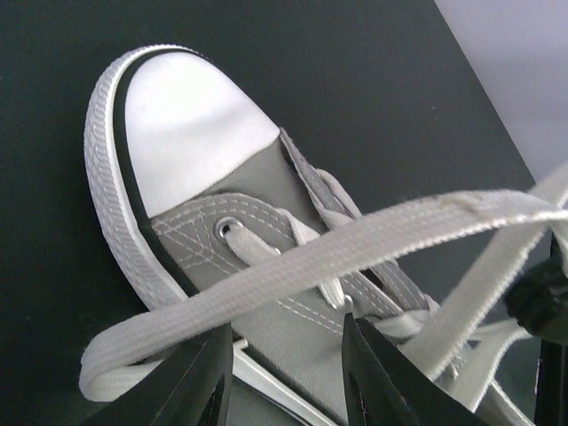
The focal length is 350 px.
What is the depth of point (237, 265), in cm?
12.3
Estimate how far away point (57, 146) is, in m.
0.13
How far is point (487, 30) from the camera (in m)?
0.53
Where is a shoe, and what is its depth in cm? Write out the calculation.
Location: (225, 230)
Endpoints: (99, 219), (521, 266)
Size in pixels = √((521 − 99)² + (266 − 219)²) = 425 px
Real size ≈ 13.3 cm
Depth = focal length × real size ÷ size in pixels = 350 × 13.3 ÷ 425 = 11.0 cm
